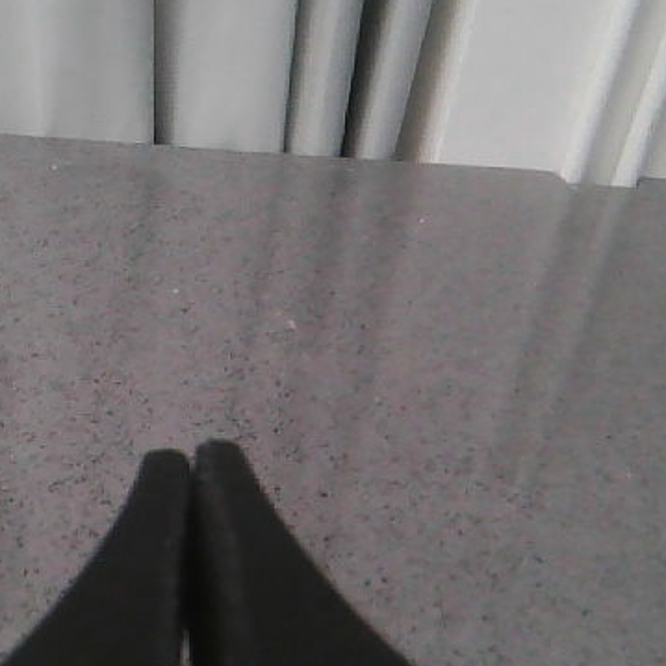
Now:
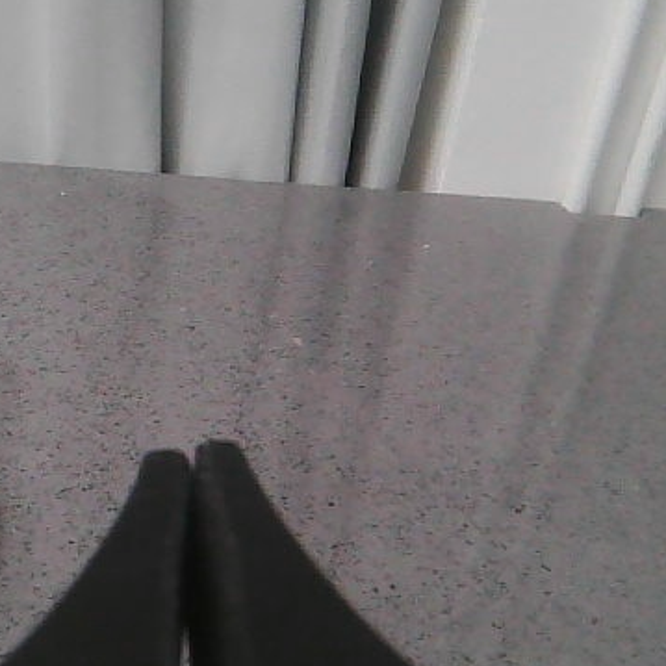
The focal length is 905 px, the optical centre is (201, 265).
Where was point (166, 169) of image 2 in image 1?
[159, 140]
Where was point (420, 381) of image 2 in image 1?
[414, 364]
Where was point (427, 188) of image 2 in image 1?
[424, 157]
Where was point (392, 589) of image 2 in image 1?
[384, 581]
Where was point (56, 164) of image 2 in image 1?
[47, 135]
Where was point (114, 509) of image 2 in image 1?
[107, 502]
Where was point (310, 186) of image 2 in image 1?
[305, 157]
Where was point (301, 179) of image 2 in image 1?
[296, 147]
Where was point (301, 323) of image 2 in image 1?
[295, 305]
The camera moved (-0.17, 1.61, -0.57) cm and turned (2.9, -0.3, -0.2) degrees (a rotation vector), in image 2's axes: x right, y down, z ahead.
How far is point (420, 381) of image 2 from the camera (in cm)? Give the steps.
In image 1: (414, 364)
Lens distortion: small
With the camera's turn undone = (414, 364) rotated by (-2.9, 0.3, 0.2) degrees = (420, 412)
Shift in y = 412 - 381 = 31 px
Pixels from centre = 412 - 265 = 147 px
Depth = (focal length · move down - pixels from centre · move ahead) / shift = (905 · 1.61 - 147 · (-0.57)) / 31 = (1457.05 - (-83.79)) / 31 = 1540.84 / 31 = 49.7 cm
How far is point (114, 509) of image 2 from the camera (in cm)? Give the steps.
In image 1: (107, 502)
Lens distortion: small
With the camera's turn undone = (107, 502) rotated by (-2.9, 0.3, 0.2) degrees = (110, 551)
Shift in y = 551 - 509 = 42 px
Pixels from centre = 551 - 265 = 286 px
Depth = (focal length · move down - pixels from centre · move ahead) / shift = (905 · 1.61 - 286 · (-0.57)) / 42 = (1457.05 - (-163.02)) / 42 = 1620.07 / 42 = 38.6 cm
